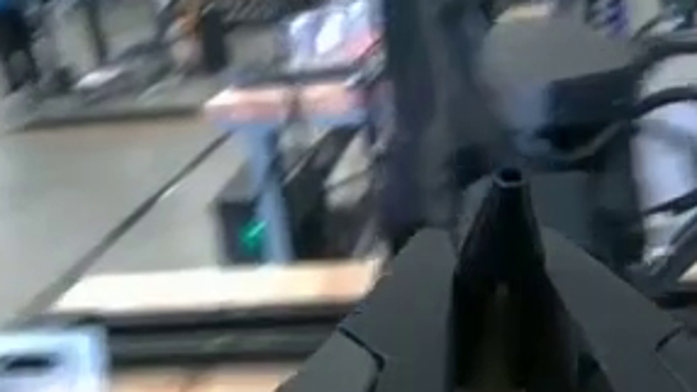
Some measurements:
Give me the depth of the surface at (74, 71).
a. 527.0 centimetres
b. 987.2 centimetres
a
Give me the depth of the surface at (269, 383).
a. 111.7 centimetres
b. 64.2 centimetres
b
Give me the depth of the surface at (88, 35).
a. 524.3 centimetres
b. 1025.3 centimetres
a
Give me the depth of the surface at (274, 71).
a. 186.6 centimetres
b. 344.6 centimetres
a
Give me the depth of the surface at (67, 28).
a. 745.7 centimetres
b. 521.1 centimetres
b
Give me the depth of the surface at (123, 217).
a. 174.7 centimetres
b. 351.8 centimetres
b
